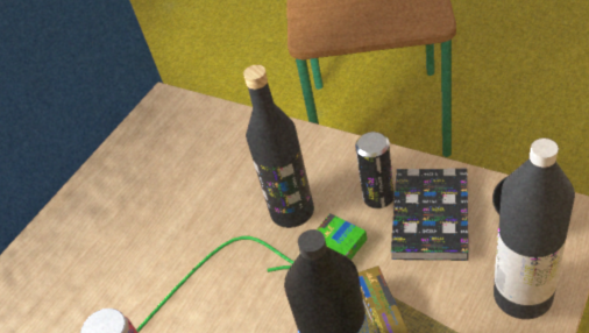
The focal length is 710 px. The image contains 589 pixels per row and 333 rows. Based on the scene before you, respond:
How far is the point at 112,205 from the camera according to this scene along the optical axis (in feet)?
4.237

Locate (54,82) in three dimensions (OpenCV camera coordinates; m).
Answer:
(-0.407, -0.142, 1.267)

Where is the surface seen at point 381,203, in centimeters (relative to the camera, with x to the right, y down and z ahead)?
(14.3, 6.0, 116.8)

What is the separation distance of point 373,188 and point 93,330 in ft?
1.535

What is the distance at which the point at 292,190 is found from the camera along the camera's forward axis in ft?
3.688

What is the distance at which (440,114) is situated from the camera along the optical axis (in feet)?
7.440

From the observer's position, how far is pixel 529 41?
2439mm

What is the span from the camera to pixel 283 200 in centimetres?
113.7

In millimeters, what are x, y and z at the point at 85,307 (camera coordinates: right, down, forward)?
(-329, 224, 1149)

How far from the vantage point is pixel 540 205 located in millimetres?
825

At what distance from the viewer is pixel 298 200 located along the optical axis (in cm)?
114.6

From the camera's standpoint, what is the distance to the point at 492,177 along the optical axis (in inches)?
46.76

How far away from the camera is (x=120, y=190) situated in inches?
51.72
